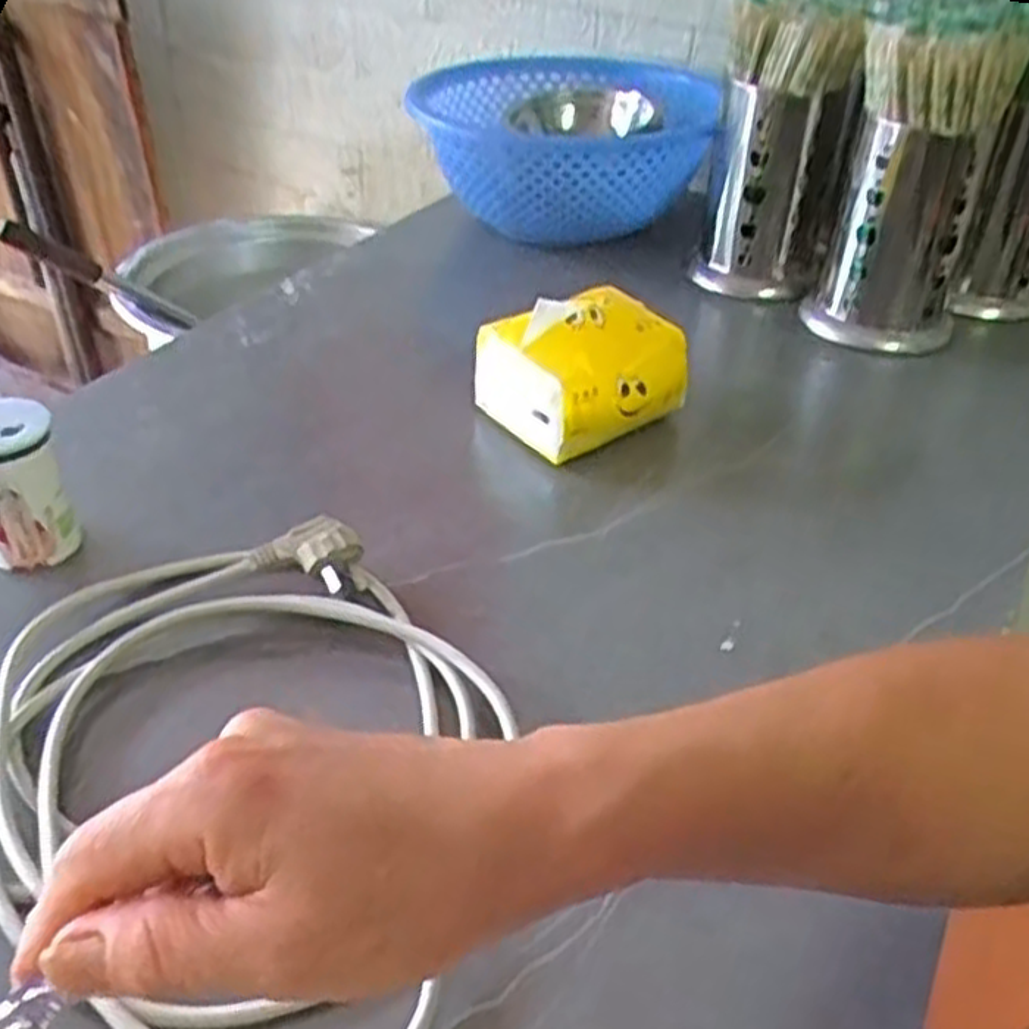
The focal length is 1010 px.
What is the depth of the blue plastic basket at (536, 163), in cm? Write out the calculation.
Opposite edges: (404, 109), (720, 109)
Actual span ≈ 30.2 cm
Apparent span = 720 − 404 = 316 px
Distance from the camera = focal length × actual span ÷ apparent span = 1010 × 30.2 ÷ 316 = 96.5 cm
